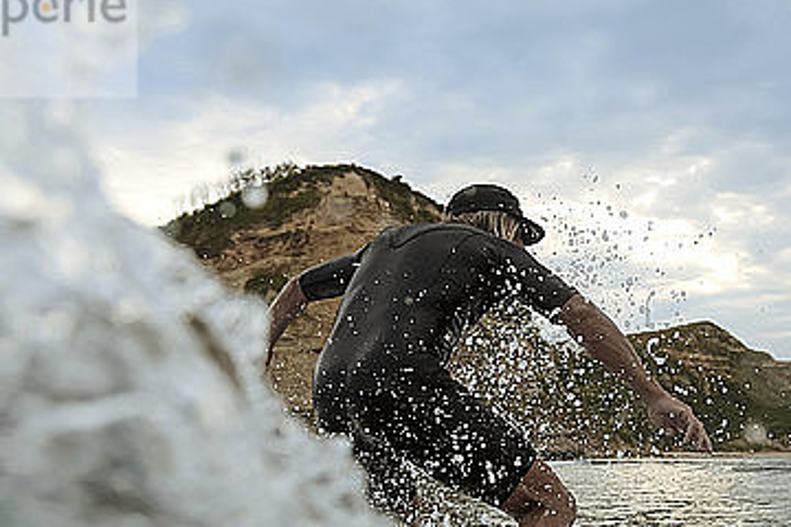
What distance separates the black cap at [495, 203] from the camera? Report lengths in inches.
Approximately 111.0 in.
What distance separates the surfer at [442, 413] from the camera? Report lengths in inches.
Approximately 96.3 in.
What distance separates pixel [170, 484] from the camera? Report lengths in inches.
Approximately 37.4 in.
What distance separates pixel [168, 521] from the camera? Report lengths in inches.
Approximately 37.3 in.
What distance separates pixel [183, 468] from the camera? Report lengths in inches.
Approximately 37.7 in.
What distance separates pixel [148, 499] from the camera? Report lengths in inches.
Approximately 37.2 in.
